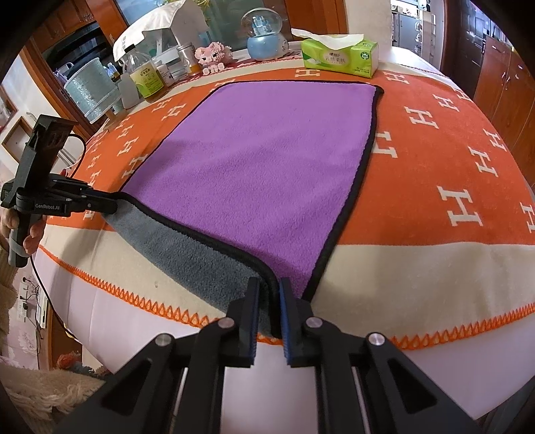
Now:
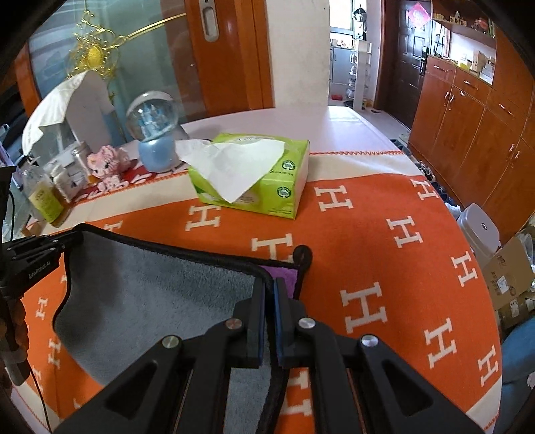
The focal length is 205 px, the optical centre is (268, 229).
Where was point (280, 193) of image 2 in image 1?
[362, 55]
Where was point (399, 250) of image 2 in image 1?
[442, 107]
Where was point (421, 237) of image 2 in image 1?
[458, 110]
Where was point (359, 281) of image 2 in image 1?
[415, 107]
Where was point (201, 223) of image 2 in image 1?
[306, 74]
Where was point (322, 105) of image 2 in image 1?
[387, 44]
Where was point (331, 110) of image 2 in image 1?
[395, 48]
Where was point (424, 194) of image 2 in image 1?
[462, 97]
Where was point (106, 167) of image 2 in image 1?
[214, 56]
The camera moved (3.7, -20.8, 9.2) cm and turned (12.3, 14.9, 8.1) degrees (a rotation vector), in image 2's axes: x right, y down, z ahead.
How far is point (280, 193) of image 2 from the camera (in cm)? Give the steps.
Match in image 1: (362, 55)
Lens distortion: too large to triangulate
Depth by eye: about 20.9 cm
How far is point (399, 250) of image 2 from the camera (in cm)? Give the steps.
Match in image 1: (442, 107)
Lens distortion: too large to triangulate
Depth by eye: about 20.7 cm
